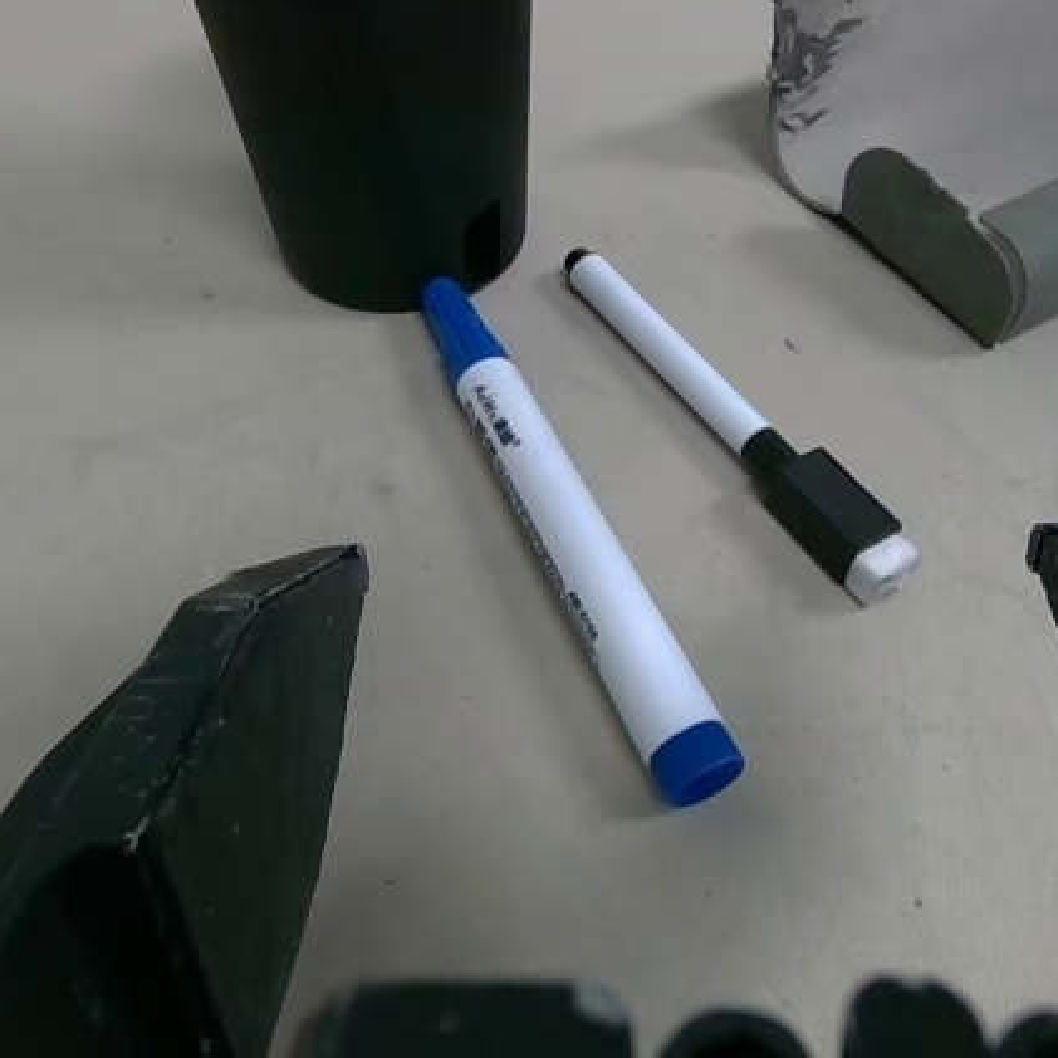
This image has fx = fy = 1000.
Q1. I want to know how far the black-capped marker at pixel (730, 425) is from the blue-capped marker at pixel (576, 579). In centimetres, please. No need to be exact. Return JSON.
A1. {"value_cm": 5}

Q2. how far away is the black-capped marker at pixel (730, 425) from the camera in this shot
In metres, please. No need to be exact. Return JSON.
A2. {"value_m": 0.18}

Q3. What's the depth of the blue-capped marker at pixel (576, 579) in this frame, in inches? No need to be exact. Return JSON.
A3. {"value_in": 6}

